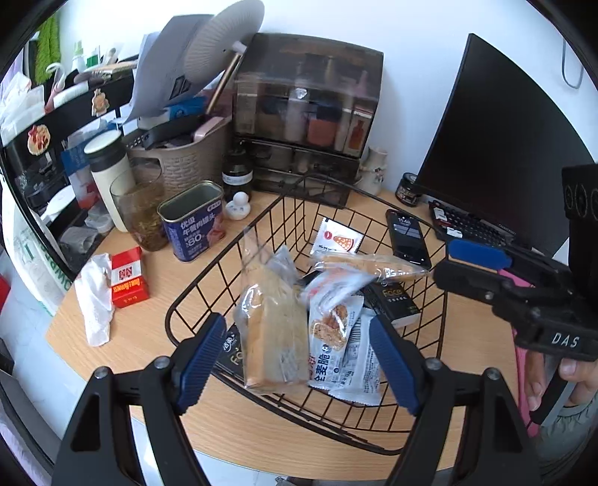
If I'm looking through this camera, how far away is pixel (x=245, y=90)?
About 30.7cm
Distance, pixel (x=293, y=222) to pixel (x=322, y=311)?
About 21.1cm
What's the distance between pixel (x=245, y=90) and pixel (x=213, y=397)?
About 44.6cm
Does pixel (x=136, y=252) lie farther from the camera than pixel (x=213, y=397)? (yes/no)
Yes
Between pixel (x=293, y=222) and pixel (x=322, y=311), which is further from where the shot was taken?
Pixel (x=293, y=222)
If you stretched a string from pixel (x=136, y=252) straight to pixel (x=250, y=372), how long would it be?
About 26.6cm
